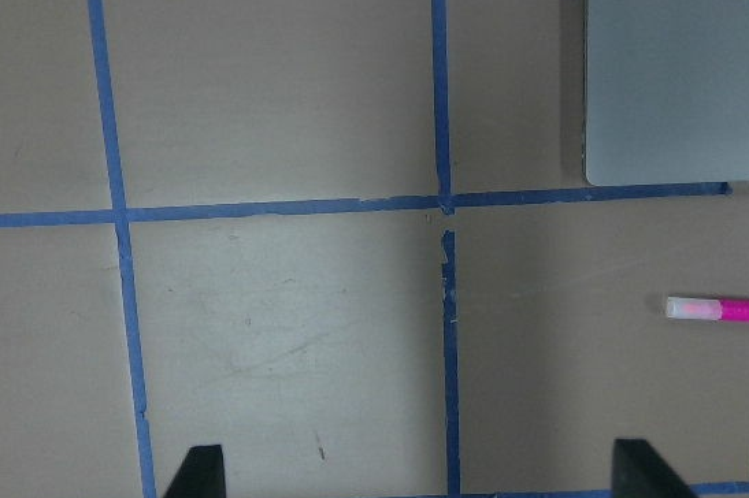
How far left/right must the TCP travel to sit in line with the pen?
8.5 inches to the right
Would the hand remain short of the pen following a 7 inches forward move along its axis?
Yes
